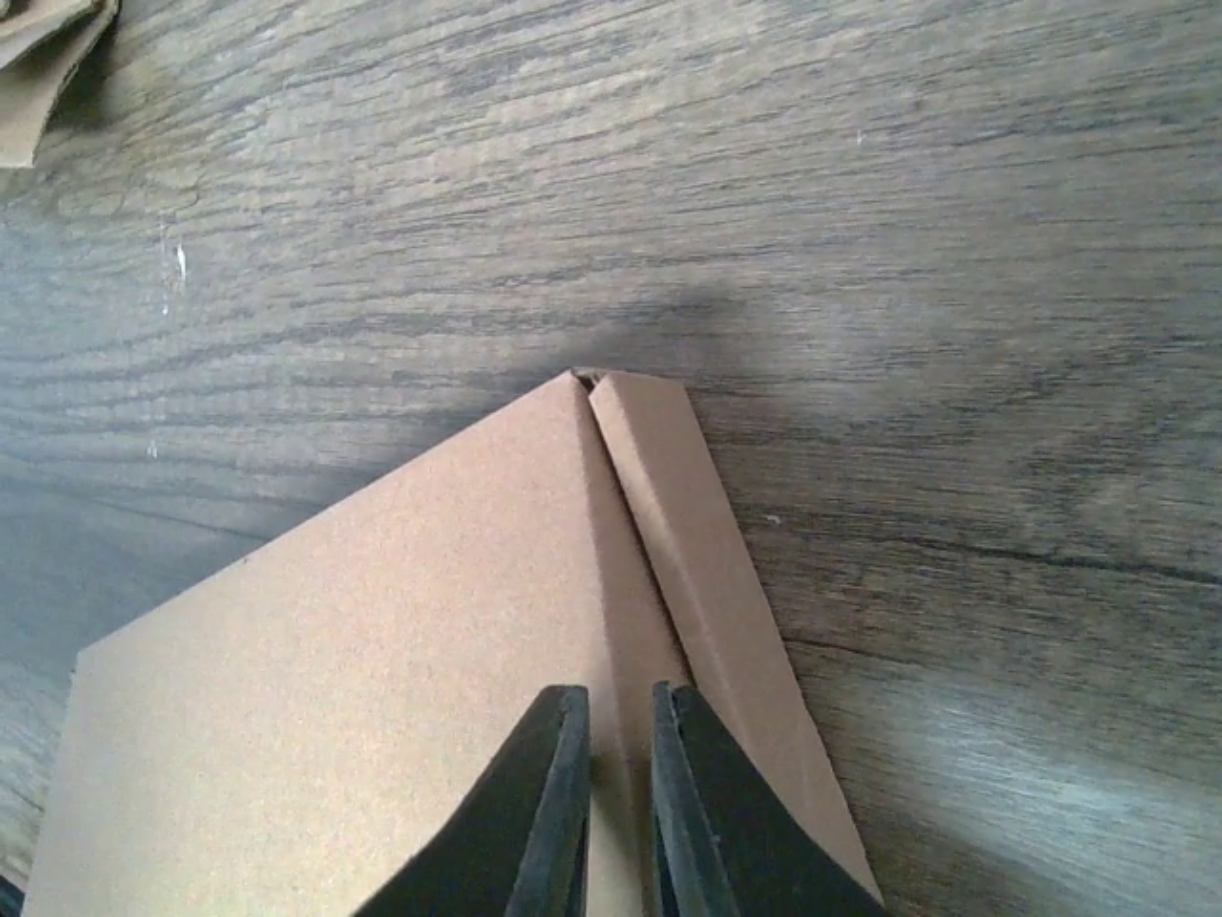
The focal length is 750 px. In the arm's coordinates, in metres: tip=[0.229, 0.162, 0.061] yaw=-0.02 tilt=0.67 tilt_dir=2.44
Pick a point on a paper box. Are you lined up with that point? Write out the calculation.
Paper box: at (273, 736)
Going straight down, the gripper lands at: (619, 727)
Gap right in the image: about -0.077 m
Gap up in the image: about -0.020 m
Image right, in the arm's axes = (cos(yaw), sin(yaw)) = (cos(-0.02), sin(-0.02)) = (1.000, -0.020)
Image up, in the arm's axes = (-sin(yaw), cos(yaw)) = (0.020, 1.000)
Move = gap right * image right + gap up * image up = -0.077 * (1.000, -0.020) + (-0.020) * (0.020, 1.000) = (-0.077, -0.018) m
Target = tip + move = (0.229, 0.162) + (-0.077, -0.018) = (0.152, 0.144) m
Distance to move = sqrt((-0.077)^2 + (-0.018)^2) = 0.079 m
Lined up (within 0.02 m)? 0.079 >= 0.02, so no
